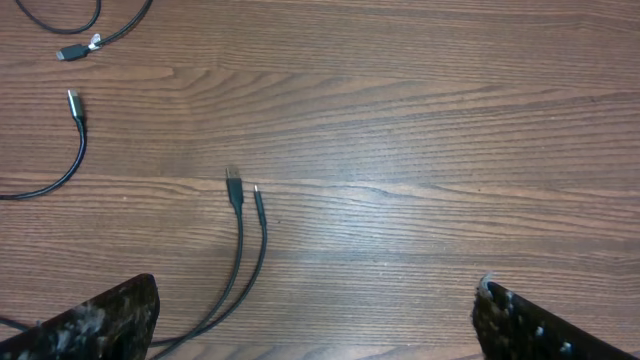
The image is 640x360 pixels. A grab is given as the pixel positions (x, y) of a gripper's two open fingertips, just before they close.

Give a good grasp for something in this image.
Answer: [[67, 118], [96, 111]]

